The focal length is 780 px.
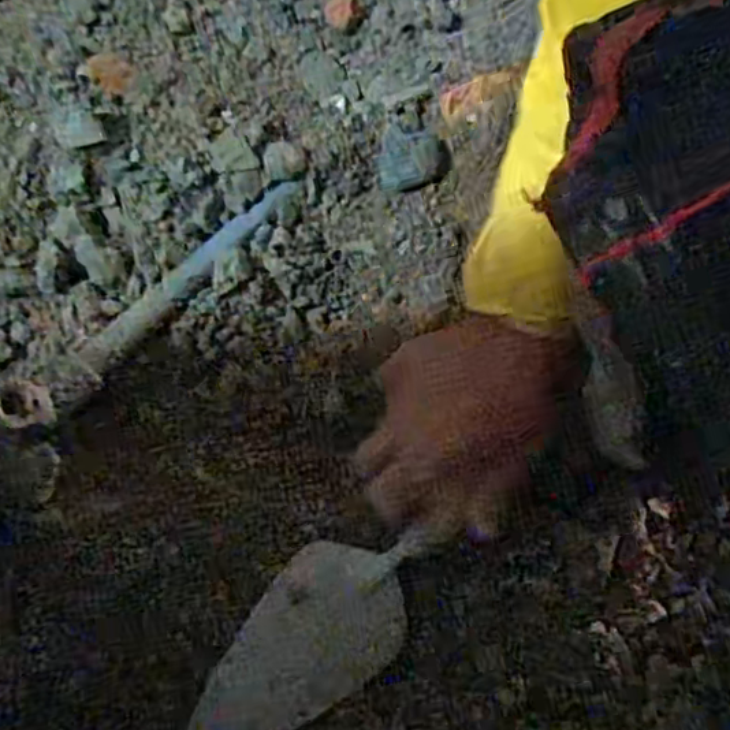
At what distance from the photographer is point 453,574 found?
52.2cm

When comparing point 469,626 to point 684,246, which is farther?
point 469,626

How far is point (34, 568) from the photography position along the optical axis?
0.50 metres

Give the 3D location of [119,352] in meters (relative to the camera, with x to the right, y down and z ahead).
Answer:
(-0.158, -0.008, 0.501)

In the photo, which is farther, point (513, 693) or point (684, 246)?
point (513, 693)

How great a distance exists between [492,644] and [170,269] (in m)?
0.33

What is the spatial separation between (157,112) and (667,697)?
520 millimetres

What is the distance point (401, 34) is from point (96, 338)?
30.0cm

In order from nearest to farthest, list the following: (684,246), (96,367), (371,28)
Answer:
(684,246), (96,367), (371,28)

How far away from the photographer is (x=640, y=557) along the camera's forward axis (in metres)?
0.52

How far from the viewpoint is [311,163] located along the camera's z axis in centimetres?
52.5

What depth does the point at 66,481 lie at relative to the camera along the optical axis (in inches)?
20.00

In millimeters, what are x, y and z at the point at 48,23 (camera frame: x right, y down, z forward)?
(-236, -254, 582)

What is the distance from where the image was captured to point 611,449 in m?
0.50

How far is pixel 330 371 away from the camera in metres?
0.53

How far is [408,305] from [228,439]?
0.15 meters

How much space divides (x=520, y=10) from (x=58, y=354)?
0.38 metres

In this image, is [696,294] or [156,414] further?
[156,414]

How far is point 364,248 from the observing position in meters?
0.53

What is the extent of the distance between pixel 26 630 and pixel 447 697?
275mm

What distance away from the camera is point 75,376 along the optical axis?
0.49 metres

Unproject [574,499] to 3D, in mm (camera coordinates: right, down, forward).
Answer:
(138, 89, 513)

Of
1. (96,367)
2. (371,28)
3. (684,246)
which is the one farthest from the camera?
(371,28)
